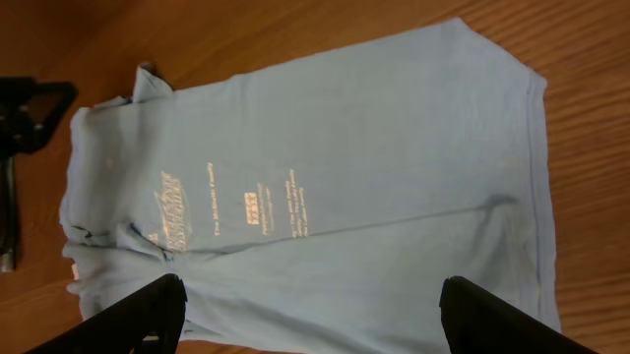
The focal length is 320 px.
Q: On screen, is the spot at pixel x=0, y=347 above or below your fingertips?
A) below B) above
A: A
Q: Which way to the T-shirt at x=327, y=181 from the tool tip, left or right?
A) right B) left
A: A
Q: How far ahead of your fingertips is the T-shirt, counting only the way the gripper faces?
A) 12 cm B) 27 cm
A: B
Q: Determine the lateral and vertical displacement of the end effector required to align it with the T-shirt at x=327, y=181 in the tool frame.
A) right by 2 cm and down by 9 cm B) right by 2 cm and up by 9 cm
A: A
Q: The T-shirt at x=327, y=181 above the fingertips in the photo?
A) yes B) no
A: A
